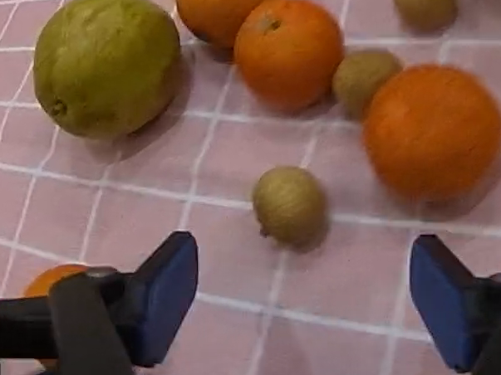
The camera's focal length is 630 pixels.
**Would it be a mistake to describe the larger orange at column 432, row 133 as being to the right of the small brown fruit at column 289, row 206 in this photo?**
no

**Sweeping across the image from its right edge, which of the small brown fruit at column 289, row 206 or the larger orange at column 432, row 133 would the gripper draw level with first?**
the larger orange

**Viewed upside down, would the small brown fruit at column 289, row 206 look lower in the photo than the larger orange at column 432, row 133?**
no

